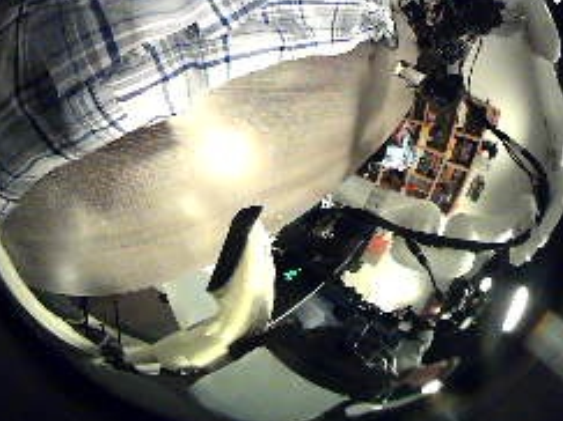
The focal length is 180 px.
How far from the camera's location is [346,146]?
0.287 meters

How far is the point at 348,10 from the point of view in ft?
0.231

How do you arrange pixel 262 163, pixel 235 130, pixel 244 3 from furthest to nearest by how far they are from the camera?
pixel 262 163
pixel 235 130
pixel 244 3

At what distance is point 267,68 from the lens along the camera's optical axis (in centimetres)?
11.0

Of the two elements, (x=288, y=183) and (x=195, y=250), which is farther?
(x=288, y=183)

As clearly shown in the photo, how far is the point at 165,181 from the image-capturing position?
4.75 inches

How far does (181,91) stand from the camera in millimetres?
54

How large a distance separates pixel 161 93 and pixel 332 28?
12.7 centimetres

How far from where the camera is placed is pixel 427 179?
6.253 ft

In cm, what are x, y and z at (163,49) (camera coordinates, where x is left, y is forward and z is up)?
(4.6, 3.7, 5.3)

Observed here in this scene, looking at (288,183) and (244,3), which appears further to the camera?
(288,183)

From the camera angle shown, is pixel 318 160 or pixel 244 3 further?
pixel 318 160

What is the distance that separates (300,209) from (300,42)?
0.785 feet

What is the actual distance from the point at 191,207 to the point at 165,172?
0.141ft

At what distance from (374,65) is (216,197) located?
337 millimetres

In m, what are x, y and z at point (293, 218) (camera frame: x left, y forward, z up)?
(-0.018, 0.290, -0.013)

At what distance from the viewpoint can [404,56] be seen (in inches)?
12.61

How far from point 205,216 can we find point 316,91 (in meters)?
0.178

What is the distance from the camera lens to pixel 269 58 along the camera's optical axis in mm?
66

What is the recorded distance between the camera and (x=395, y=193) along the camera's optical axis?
43.5cm

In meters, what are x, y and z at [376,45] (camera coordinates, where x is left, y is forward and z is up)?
(-0.187, 0.192, 0.267)

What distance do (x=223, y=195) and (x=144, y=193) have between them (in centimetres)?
7.0

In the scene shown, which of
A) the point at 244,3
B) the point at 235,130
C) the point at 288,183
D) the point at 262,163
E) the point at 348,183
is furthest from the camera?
the point at 348,183
